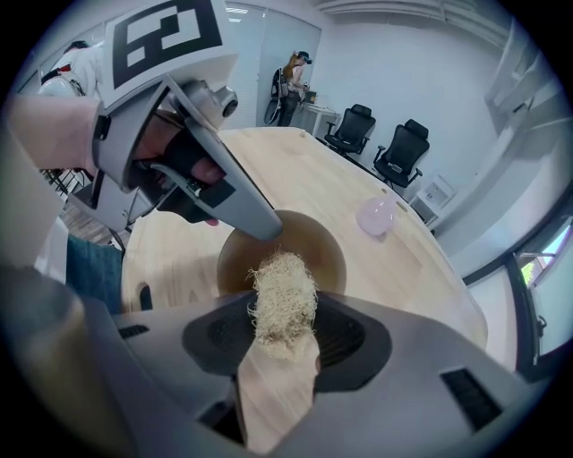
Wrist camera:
how far away is the point at x=298, y=153 from the camera in this shot
Answer in centimetres.
46.4 cm.
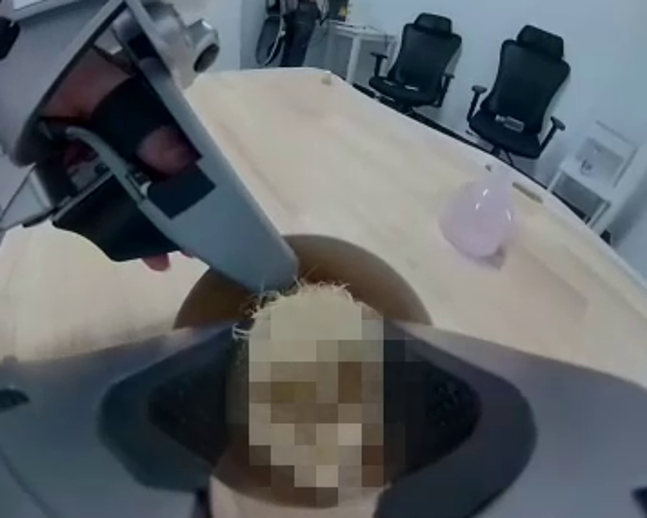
how far away is the point at x=420, y=237 from the camera in this shot
Answer in centimetres.
29.6 cm.
